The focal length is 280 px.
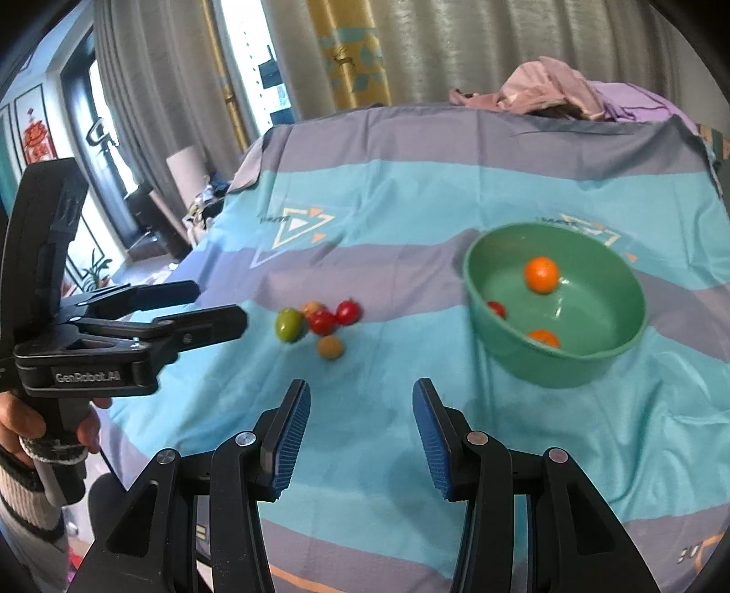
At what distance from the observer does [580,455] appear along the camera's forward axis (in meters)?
0.158

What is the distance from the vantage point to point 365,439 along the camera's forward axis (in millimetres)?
218

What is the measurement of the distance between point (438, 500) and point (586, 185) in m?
0.625

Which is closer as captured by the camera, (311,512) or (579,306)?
(311,512)

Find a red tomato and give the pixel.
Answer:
(497, 309)

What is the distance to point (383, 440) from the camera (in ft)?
0.699

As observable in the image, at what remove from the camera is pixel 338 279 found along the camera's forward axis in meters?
0.368

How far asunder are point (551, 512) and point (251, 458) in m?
0.083

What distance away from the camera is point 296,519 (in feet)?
0.552

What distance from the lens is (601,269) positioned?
0.240 m

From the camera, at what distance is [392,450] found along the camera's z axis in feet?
0.665

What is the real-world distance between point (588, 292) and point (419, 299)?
0.220 m

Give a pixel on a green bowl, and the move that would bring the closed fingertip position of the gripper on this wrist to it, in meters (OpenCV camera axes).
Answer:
[547, 365], offset (0.144, 0.005, 0.055)

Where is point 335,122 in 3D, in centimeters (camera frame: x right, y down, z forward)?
(-6.7, -45.6, 55.7)

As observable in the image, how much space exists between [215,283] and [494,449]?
1.656 feet

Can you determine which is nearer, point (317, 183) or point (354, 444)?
point (354, 444)

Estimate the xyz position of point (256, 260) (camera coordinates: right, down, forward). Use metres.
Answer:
(-0.198, -0.097, 0.487)

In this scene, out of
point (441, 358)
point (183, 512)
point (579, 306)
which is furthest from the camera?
point (579, 306)

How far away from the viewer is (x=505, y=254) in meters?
0.307

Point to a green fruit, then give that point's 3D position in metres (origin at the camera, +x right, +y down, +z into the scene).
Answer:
[288, 324], at (-0.088, 0.013, 0.322)
